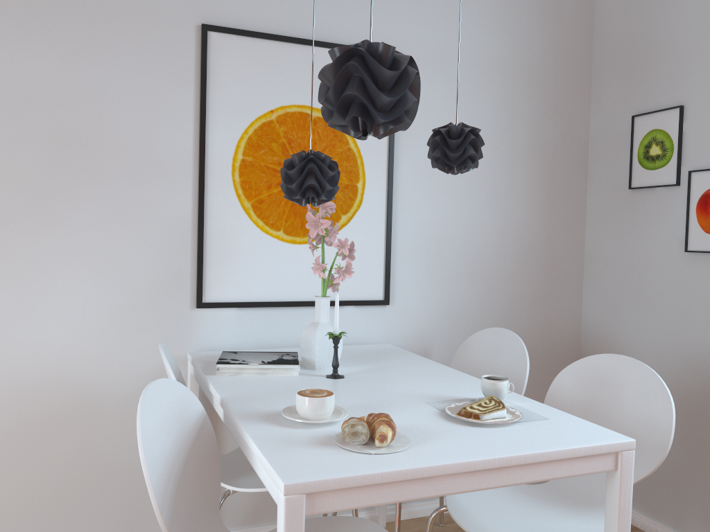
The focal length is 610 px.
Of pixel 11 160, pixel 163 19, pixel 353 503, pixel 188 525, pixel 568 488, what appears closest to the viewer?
pixel 353 503

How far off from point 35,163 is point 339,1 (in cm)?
131

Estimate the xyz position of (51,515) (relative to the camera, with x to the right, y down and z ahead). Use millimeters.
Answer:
(-1002, 901, 2161)

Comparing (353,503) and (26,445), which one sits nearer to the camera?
(353,503)

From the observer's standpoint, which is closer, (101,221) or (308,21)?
(101,221)

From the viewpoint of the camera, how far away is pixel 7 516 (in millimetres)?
2112

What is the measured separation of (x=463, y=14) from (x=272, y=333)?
1.60 metres

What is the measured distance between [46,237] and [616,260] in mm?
2368

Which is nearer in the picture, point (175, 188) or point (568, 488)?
point (568, 488)

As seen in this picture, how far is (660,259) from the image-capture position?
2569mm

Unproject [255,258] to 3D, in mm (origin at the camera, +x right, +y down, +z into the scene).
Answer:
(-313, -2, 2375)

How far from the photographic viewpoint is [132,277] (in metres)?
2.23

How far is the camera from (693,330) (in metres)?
2.43

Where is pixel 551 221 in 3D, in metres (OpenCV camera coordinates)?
(1.01, -0.18, 2.89)

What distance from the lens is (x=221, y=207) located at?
2.32m

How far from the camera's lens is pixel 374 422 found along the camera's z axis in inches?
52.1

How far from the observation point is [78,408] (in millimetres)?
2178

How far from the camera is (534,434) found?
141cm

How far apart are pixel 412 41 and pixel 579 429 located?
5.77 ft

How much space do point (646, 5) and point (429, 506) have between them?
2.37 metres

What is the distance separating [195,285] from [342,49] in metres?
1.05

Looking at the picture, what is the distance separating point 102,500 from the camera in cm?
222

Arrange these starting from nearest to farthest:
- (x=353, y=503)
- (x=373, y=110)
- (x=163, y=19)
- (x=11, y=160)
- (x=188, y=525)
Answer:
1. (x=353, y=503)
2. (x=188, y=525)
3. (x=373, y=110)
4. (x=11, y=160)
5. (x=163, y=19)
